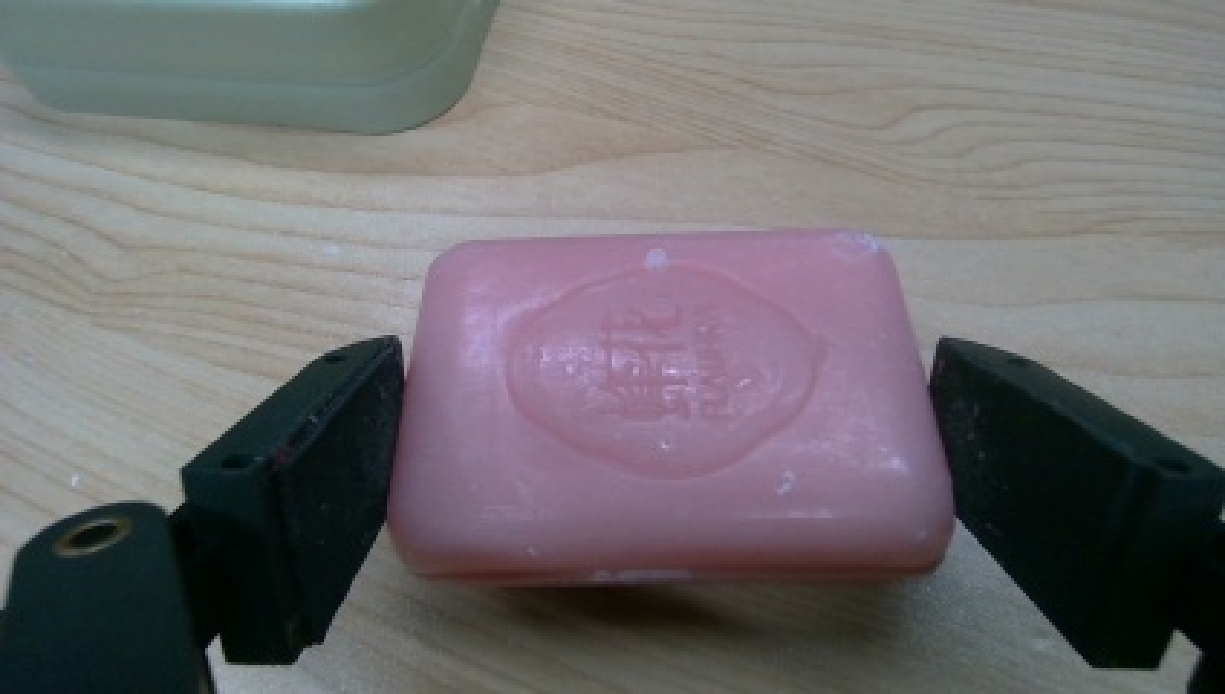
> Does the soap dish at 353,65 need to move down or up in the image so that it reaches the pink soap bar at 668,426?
Down.
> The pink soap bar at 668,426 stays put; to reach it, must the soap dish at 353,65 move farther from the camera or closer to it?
Closer.
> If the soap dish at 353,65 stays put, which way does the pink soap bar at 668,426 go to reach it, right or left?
Left.
